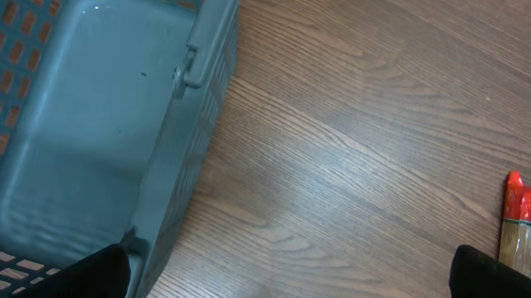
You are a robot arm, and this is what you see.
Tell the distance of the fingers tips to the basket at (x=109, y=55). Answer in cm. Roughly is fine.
43

